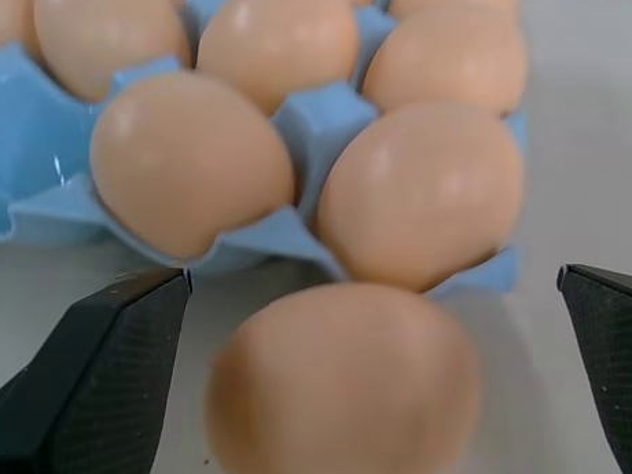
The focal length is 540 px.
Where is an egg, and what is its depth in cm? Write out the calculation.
Pixel: (340, 395)
Opposite edges: (205, 401), (478, 401)
Apparent size = 478 − 205 = 273 px
True size ≈ 4.4 cm
Depth = focal length × true size ÷ apparent size = 540 × 4.4 ÷ 273 = 8.7 cm
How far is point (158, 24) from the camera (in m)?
0.149
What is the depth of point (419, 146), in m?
0.106
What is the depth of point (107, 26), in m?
0.140
